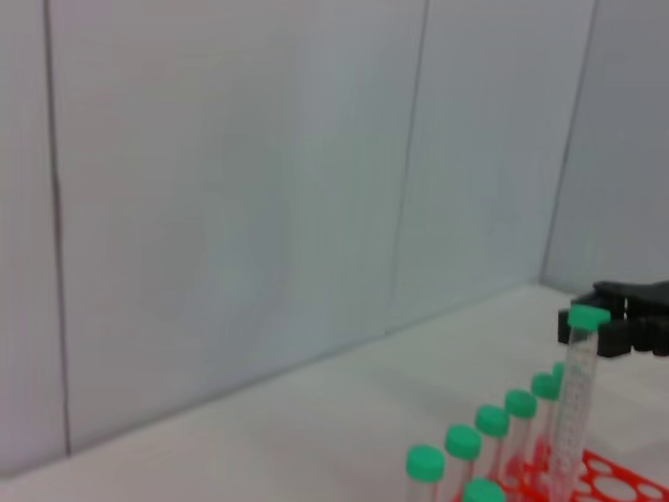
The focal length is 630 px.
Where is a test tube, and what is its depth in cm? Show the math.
Position in the image: (425, 462)
Endpoints: (407, 473), (442, 473)
Size in the image = 442 - 407 = 35 px
Real size ≈ 1.9 cm
Depth = focal length * real size / size in the image = 630 * 1.9 / 35 = 34.2 cm
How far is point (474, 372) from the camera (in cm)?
71.7
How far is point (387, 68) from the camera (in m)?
0.648
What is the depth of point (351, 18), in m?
0.595
